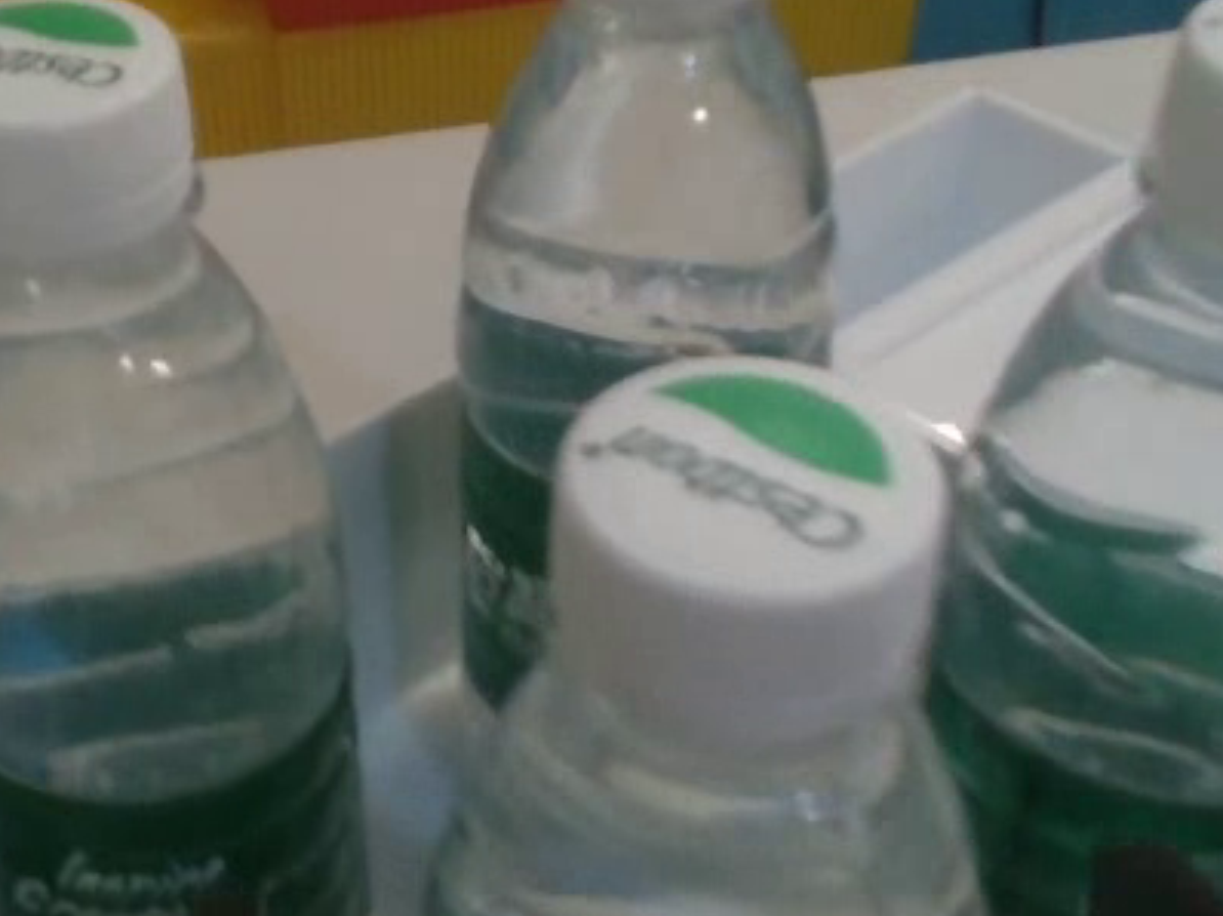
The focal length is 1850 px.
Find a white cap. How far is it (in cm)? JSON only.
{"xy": [748, 521], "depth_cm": 15.4}
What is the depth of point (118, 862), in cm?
25.4
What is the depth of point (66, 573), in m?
0.228
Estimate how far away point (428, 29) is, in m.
0.834
